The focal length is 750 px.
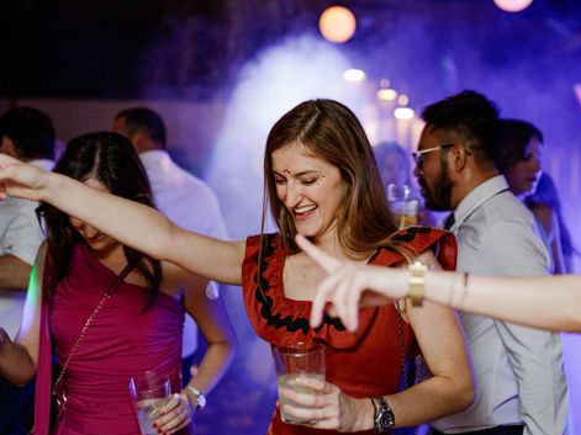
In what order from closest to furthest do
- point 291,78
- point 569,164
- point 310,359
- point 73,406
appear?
point 310,359 < point 73,406 < point 569,164 < point 291,78

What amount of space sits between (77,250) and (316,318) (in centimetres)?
139

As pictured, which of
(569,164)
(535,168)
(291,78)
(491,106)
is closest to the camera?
(491,106)

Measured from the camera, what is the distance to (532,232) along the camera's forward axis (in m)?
2.27

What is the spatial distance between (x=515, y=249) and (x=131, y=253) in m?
1.15

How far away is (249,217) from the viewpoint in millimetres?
8051

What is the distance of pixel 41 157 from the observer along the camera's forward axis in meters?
3.55

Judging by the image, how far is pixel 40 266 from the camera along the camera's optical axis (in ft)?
7.59

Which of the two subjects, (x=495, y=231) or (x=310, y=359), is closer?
(x=310, y=359)

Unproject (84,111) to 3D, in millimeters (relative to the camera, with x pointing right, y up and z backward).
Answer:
(-2414, 1243, -8816)

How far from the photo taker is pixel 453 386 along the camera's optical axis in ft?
5.42

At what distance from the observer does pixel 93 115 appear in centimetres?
883

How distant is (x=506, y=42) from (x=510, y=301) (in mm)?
6619

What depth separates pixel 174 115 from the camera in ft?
29.2

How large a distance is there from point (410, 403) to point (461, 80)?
254 inches

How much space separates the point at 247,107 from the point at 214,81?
48 cm

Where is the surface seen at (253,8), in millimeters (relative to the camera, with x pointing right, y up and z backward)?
(-395, 2241, -8039)

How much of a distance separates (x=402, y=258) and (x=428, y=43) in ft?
22.4

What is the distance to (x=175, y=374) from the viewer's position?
7.05 ft

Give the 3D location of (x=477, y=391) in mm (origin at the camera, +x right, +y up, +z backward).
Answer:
(556, -515, -2210)

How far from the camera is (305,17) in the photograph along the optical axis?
8018 mm

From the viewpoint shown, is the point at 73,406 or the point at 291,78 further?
the point at 291,78
